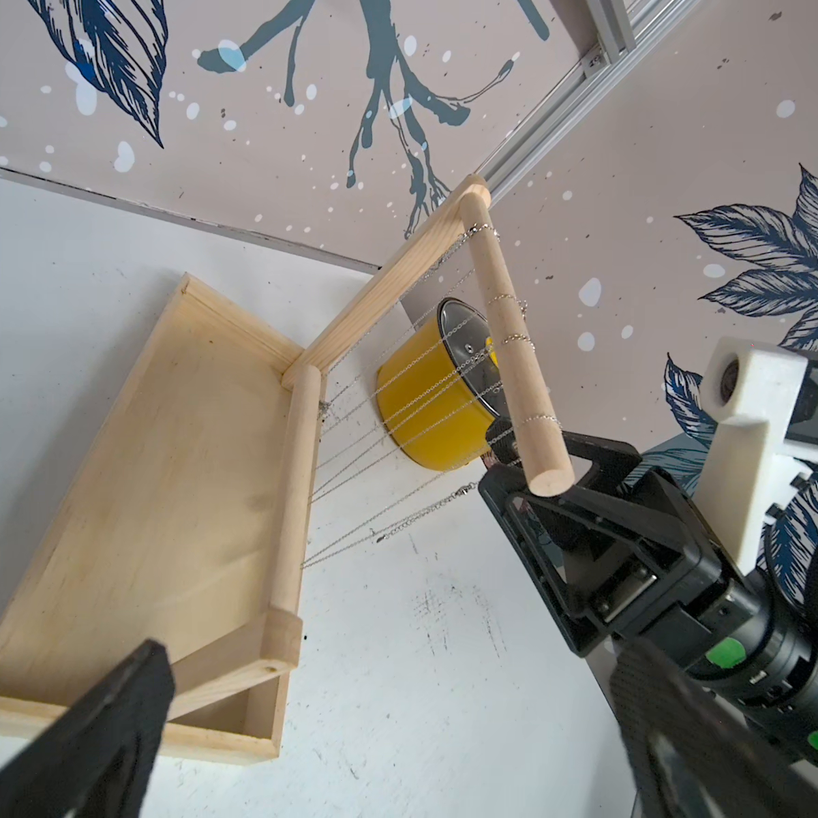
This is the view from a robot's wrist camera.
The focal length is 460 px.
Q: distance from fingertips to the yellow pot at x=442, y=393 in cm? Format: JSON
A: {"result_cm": 39.2}
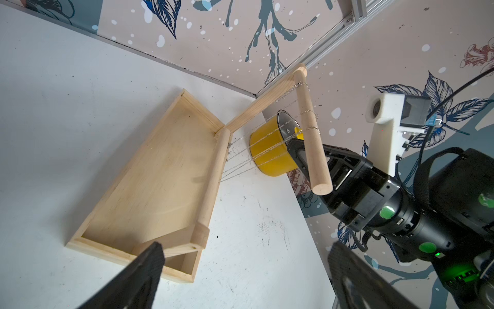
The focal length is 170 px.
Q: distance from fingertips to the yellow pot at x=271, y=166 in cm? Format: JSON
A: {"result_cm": 41.5}
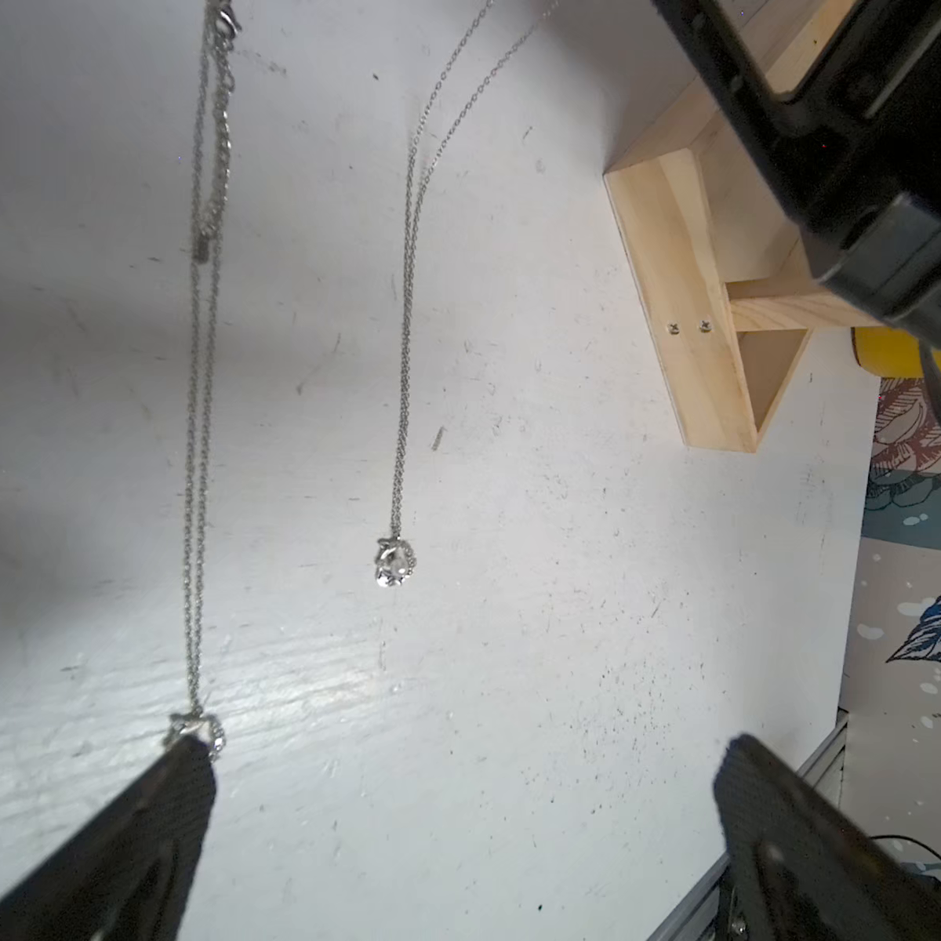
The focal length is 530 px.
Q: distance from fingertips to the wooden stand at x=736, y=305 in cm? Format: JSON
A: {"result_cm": 22.0}
